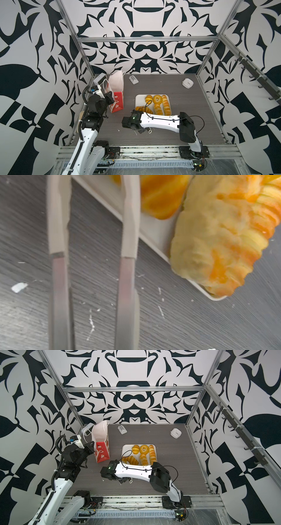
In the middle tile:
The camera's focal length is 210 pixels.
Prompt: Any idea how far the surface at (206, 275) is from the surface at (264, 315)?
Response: In the real scene, the surface at (206, 275) and the surface at (264, 315) are separated by 294 mm, point to point.

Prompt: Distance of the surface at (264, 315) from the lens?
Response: The camera sees the surface at (264, 315) at a depth of 430 mm.

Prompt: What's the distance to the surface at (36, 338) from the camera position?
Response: The z-distance from the camera to the surface at (36, 338) is 167 mm.

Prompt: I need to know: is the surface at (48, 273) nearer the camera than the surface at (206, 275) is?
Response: yes

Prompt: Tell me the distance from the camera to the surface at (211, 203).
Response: The camera's distance to the surface at (211, 203) comes out to 202 mm.

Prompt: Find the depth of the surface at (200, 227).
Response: The surface at (200, 227) lies at roughly 201 mm from the camera.

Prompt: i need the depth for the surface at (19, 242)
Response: The depth of the surface at (19, 242) is 142 mm.

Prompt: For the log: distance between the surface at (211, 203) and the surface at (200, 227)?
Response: The Euclidean distance from the surface at (211, 203) to the surface at (200, 227) measures 20 mm.

